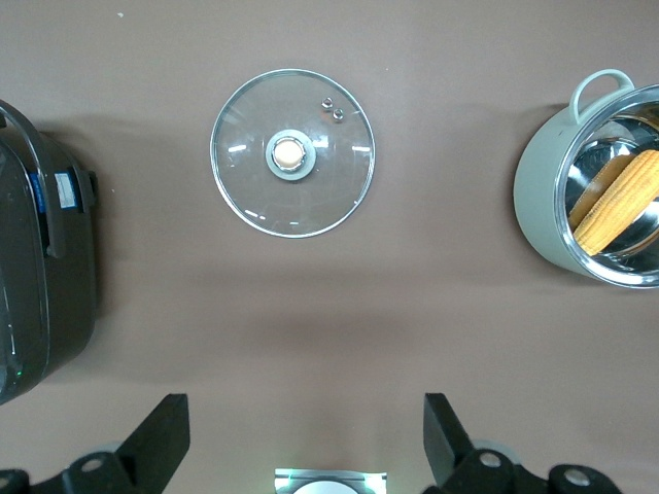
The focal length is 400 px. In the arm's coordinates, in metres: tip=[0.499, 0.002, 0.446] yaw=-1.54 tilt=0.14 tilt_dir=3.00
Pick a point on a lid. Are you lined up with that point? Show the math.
Lid: pixel (293, 146)
Where the gripper would land: (333, 226)
Gap right in the image ≈ -0.048 m
Gap up in the image ≈ 0.116 m
Image right, in the arm's axes = (cos(yaw), sin(yaw)) = (cos(-1.54), sin(-1.54)) = (0.031, -1.000)
Image up, in the arm's axes = (-sin(yaw), cos(yaw)) = (1.000, 0.031)
Move = gap right × image right + gap up × image up = -0.048 × (0.031, -1.000) + 0.116 × (1.000, 0.031) = (0.115, 0.052) m
Target = tip + move = (0.499, 0.002) + (0.115, 0.052) = (0.614, 0.054) m
Distance to move = √(0.115² + 0.052²) = 0.126 m
Lined up (within 0.02 m)? 0.126 ≥ 0.02, so no
